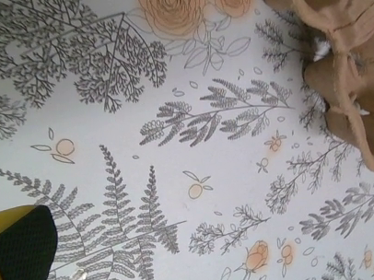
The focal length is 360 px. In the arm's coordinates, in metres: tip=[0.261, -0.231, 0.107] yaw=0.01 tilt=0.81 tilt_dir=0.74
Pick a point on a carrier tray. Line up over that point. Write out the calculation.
Carrier tray: pixel (348, 24)
Spot straight below the gripper: (105, 173)
Error right in the picture ≈ 0.126 m
Error up in the picture ≈ 0.077 m
Picture right, in the arm's axes = (cos(yaw), sin(yaw)) = (cos(0.01), sin(0.01)) = (1.000, 0.010)
Picture up, in the arm's axes = (-sin(yaw), cos(yaw)) = (-0.010, 1.000)
Move = error right × picture right + error up × picture up = 0.126 × (1.000, 0.010) + 0.077 × (-0.010, 1.000) = (0.125, 0.078) m
New position = tip + move = (0.261, -0.231) + (0.125, 0.078) = (0.386, -0.153) m
Distance to move = √(0.125² + 0.078²) = 0.147 m
Lined up already (within 0.02 m)? 0.147 ≥ 0.02, so no
